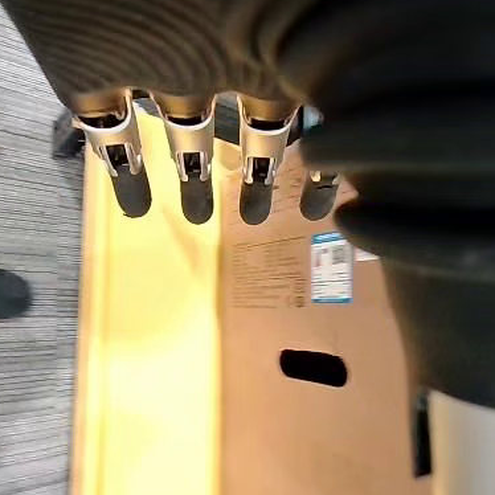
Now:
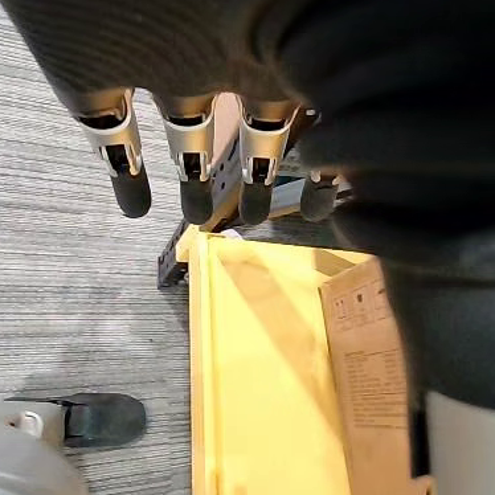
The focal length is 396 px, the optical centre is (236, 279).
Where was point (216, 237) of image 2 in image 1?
hidden
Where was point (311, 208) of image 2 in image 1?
on the gripper
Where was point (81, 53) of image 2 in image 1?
on the gripper
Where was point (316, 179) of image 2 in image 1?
on the gripper
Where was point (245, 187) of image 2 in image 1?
on the gripper
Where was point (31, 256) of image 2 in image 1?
out of view
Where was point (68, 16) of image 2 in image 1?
on the gripper
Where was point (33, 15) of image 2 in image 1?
on the gripper
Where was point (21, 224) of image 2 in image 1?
out of view
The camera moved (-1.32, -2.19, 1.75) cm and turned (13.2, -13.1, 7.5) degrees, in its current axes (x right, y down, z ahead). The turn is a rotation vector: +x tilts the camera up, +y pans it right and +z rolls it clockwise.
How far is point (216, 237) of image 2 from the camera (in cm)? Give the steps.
Same point in image 1: hidden, so can't triangulate
Estimated depth ≈ 42.1 cm
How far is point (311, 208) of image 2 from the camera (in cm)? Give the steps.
Same point in image 1: it moves with the camera, so can't triangulate
Estimated depth ≈ 15.5 cm
